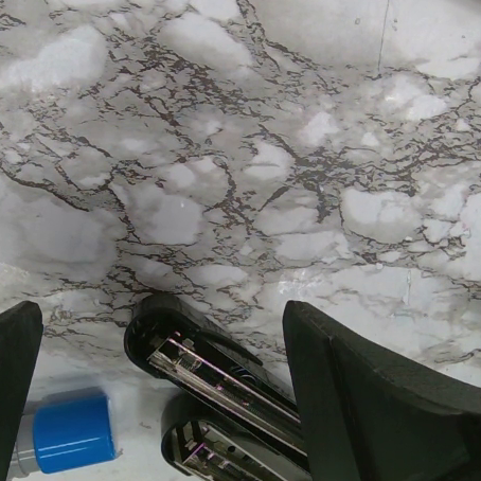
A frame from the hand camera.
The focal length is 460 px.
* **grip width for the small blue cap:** 31 millimetres
